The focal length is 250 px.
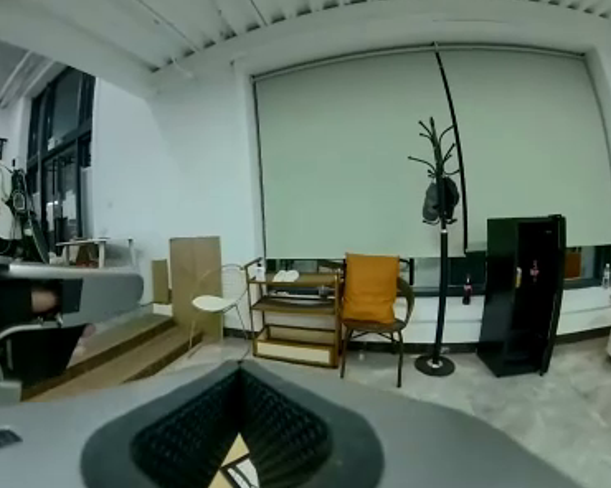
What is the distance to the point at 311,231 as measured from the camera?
7.507ft

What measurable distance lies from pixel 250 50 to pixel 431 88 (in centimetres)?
166.1

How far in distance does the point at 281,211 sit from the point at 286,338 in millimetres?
1157

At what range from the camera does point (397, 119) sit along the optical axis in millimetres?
2062

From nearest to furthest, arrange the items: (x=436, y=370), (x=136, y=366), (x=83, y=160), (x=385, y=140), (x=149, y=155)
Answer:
1. (x=136, y=366)
2. (x=436, y=370)
3. (x=385, y=140)
4. (x=149, y=155)
5. (x=83, y=160)

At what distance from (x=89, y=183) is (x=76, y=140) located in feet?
2.864

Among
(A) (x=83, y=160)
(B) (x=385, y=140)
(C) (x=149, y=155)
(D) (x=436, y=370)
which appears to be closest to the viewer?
(D) (x=436, y=370)

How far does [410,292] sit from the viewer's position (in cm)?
177.9

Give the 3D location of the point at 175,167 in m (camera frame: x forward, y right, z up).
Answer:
(2.287, -1.322, 0.817)

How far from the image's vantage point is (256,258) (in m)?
2.231

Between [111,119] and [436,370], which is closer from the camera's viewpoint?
[436,370]

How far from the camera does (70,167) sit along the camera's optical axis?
9.957 ft

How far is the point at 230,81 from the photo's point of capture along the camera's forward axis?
2.107 metres

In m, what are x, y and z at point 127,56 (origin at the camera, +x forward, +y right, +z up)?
(1.739, -1.691, 1.963)

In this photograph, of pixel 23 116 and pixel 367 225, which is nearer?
pixel 367 225

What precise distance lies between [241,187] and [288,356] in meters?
1.514

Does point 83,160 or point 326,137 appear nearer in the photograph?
point 326,137

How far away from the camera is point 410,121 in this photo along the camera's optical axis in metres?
2.043

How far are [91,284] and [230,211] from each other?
2216mm

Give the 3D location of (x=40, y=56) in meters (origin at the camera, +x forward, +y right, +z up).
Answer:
(2.447, -5.057, 3.947)

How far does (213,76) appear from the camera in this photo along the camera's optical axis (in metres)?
2.128

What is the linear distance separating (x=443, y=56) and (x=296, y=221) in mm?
2067

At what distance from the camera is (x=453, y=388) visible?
151.5 centimetres
